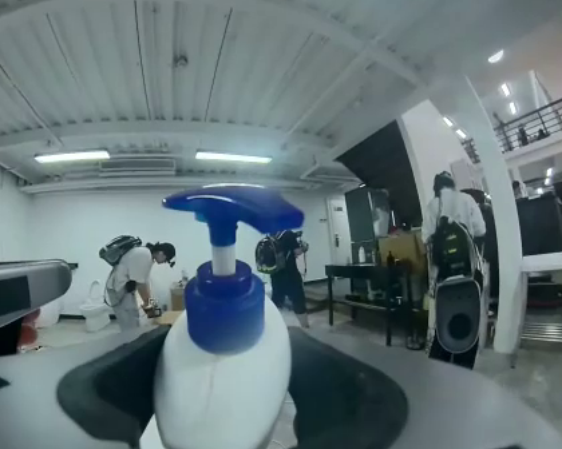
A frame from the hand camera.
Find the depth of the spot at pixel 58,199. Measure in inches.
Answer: 86.3 inches
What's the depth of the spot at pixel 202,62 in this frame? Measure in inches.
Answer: 56.3 inches
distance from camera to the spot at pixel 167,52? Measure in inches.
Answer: 47.8 inches
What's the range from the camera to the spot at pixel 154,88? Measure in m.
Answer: 1.532 metres
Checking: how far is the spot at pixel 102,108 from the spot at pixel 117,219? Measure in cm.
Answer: 196.4 centimetres
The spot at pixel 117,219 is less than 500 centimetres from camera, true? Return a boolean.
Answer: true
